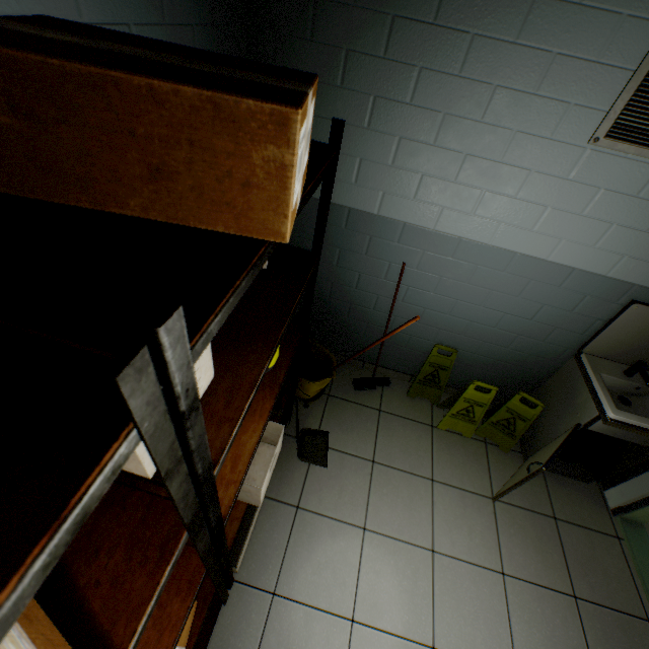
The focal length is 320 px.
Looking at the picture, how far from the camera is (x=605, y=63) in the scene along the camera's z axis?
1.54 m

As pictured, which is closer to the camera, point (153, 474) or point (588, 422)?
point (153, 474)

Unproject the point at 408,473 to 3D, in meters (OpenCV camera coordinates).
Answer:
(0.69, 1.22, 2.66)

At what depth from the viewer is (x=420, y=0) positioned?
1.54m

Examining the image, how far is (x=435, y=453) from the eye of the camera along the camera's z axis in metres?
2.82

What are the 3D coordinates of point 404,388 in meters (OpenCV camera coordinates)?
(0.80, 0.65, 3.26)

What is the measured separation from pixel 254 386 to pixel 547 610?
266cm

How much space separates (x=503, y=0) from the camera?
58.4 inches

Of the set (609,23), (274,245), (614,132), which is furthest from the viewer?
(614,132)

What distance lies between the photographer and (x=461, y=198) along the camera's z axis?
208 centimetres

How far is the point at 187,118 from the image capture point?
566mm

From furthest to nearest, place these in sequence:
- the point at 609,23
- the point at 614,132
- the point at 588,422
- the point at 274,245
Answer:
1. the point at 588,422
2. the point at 614,132
3. the point at 609,23
4. the point at 274,245

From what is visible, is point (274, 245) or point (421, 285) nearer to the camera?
point (274, 245)

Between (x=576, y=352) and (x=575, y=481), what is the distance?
1181 mm

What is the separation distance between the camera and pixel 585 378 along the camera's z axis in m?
2.45

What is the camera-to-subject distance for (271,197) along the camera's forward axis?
25.8 inches

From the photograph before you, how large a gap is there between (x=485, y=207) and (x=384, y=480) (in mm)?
2128

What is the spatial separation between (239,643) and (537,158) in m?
3.21

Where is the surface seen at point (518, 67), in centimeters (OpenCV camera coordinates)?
(97, -128, 162)

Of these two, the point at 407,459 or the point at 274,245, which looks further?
the point at 407,459

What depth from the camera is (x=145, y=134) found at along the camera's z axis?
589 mm

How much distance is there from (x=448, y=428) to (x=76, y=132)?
126 inches

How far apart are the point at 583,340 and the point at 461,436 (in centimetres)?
127
